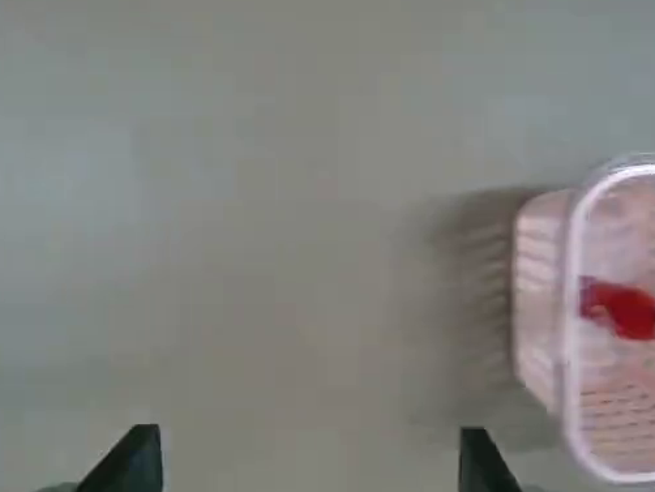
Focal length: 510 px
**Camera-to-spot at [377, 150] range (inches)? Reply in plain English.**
Roughly 22 in from the viewpoint.

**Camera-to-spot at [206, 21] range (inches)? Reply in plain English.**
Roughly 21 in from the viewpoint.

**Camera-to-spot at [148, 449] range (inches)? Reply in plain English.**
Roughly 5 in from the viewpoint.

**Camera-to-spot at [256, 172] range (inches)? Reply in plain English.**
Roughly 22 in from the viewpoint.

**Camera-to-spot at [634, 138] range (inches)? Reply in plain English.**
Roughly 23 in from the viewpoint.

